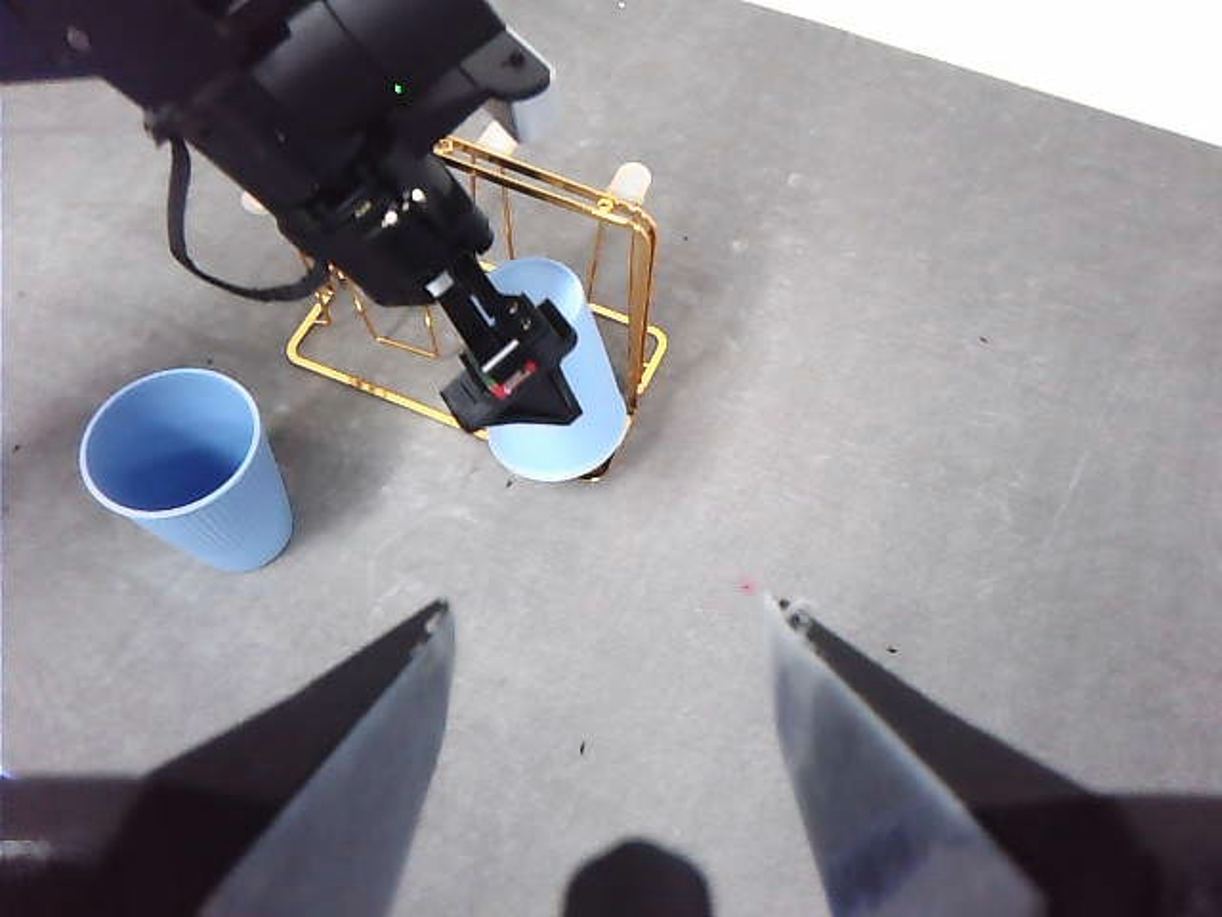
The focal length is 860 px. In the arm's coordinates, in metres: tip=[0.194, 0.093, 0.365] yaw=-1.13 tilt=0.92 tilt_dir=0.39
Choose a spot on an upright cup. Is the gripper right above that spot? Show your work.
Upright cup: at (182, 465)
Spot straight below the gripper: (567, 872)
Offset right in the image: about -0.224 m
Offset up in the image: about 0.195 m
Image right, in the arm's axes = (cos(yaw), sin(yaw)) = (cos(-1.13), sin(-1.13)) = (0.427, -0.904)
Image up, in the arm's axes = (-sin(yaw), cos(yaw)) = (0.904, 0.427)
Move = offset right * image right + offset up * image up = -0.224 * (0.427, -0.904) + 0.195 * (0.904, 0.427) = (0.081, 0.286) m
Goal = tip + move = (0.194, 0.093) + (0.081, 0.286) = (0.275, 0.379) m
Distance to move = sqrt(0.081^2 + 0.286^2) = 0.297 m
Lined up (within 0.02 m)? 0.297 >= 0.02, so no
